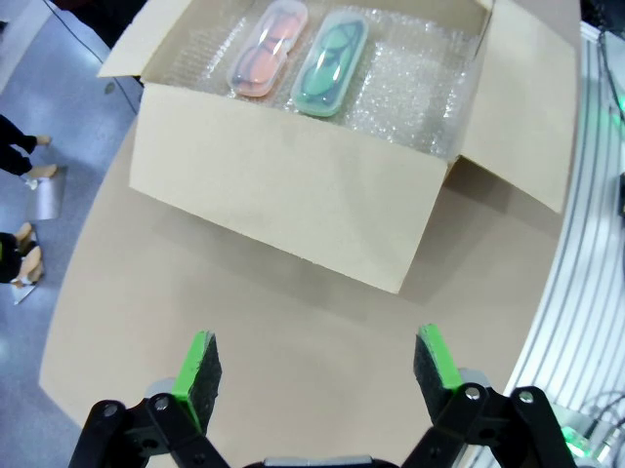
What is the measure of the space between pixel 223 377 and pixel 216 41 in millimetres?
448

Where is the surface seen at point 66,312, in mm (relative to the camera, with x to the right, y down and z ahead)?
(-365, 109, 431)

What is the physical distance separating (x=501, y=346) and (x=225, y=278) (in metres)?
0.324

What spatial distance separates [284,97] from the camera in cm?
42.5

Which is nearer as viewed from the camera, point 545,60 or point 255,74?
point 545,60

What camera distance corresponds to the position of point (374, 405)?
0.350 m

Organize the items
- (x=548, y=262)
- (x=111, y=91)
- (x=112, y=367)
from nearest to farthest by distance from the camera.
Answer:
(x=548, y=262) → (x=112, y=367) → (x=111, y=91)

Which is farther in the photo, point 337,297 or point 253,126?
point 337,297

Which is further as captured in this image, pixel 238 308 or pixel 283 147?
pixel 238 308

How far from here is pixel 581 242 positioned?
358mm

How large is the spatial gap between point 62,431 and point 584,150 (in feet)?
7.635

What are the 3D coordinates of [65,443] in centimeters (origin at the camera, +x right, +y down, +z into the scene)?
(-134.8, 111.7, 135.9)

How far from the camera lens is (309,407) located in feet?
1.180

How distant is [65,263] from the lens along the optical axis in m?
1.536

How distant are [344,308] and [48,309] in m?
1.874

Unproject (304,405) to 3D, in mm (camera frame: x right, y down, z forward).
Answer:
(-9, 183, 361)

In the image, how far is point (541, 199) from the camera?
28.1 cm

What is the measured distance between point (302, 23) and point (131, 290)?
42.6 cm

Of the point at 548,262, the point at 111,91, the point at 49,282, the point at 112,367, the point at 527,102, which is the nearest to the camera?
the point at 527,102

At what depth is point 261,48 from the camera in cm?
42.1

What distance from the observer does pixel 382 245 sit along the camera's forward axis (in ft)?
1.048

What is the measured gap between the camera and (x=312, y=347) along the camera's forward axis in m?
0.372

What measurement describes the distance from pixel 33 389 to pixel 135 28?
2074 millimetres
